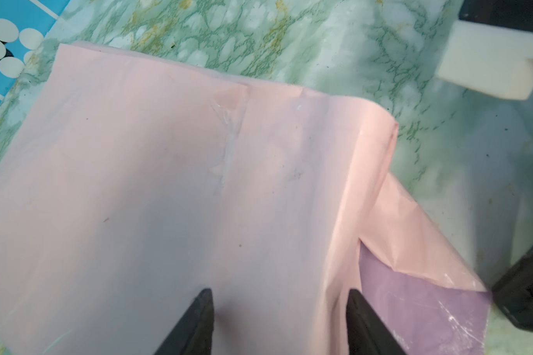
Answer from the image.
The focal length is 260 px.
[INFO] the pink sheet near 175,178 horizontal side vs hand: left
[INFO] fingers to the pink sheet near 175,178 forward along the approach axis (metres): 0.03
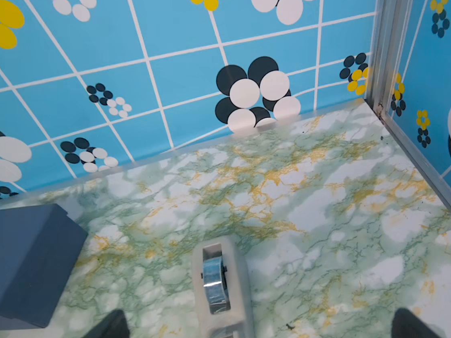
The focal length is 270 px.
[INFO] the small white-grey tape dispenser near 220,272 horizontal side vs hand: left
[INFO] fingers to the small white-grey tape dispenser forward along the approach axis (metres): 0.14
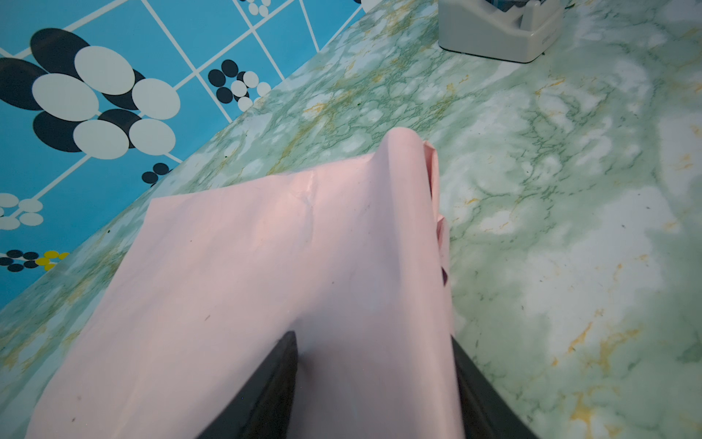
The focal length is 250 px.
[INFO] the pale pink paper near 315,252 horizontal side vs hand: left
[INFO] fingers to the pale pink paper forward along the approach axis (metres): 0.03
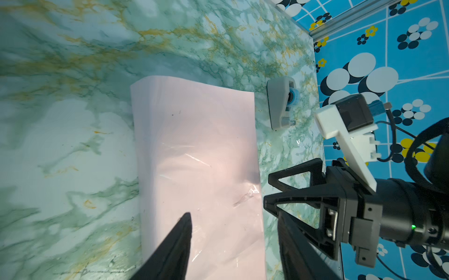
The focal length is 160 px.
[INFO] the pink sheet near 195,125 horizontal side vs hand: left
[INFO] fingers to the pink sheet forward along the approach axis (metres): 0.09
